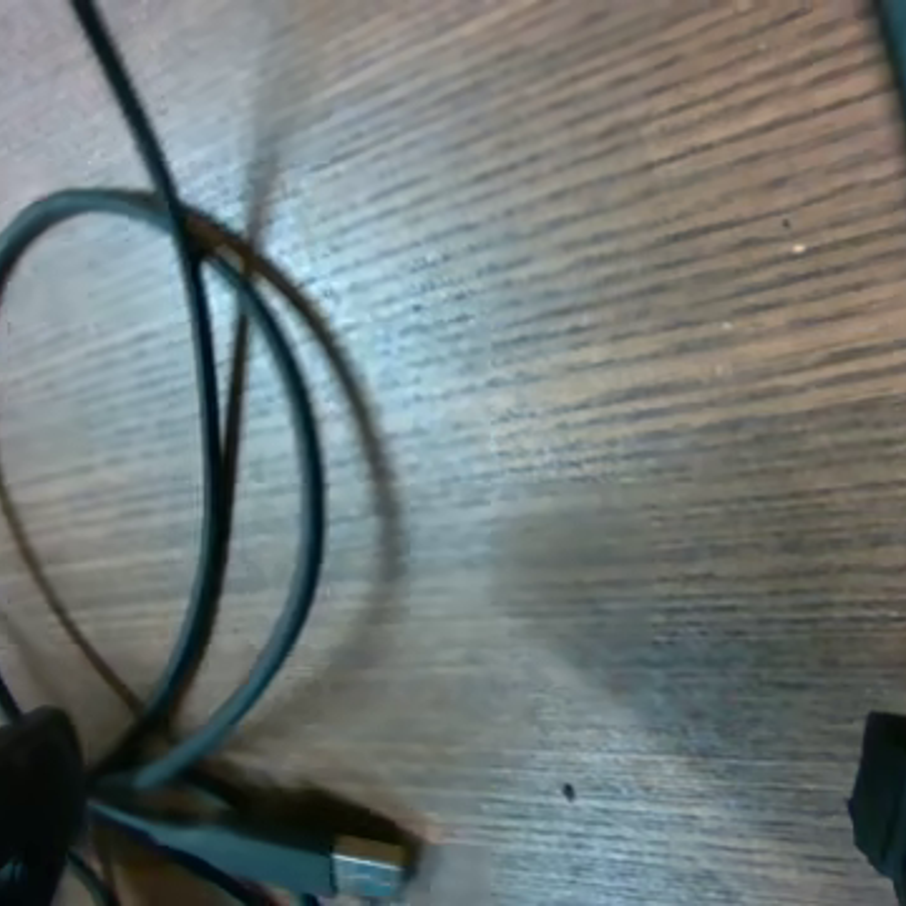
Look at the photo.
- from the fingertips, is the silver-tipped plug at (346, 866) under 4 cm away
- nope
